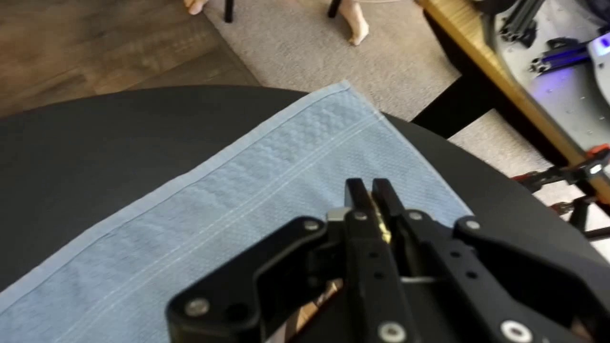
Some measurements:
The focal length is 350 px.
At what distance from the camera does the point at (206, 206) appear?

32.4 cm

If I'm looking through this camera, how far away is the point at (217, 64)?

117.2 cm

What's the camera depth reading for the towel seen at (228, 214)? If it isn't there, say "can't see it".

32.6 cm

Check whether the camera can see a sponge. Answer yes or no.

no

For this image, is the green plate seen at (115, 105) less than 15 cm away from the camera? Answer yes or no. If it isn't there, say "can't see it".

can't see it

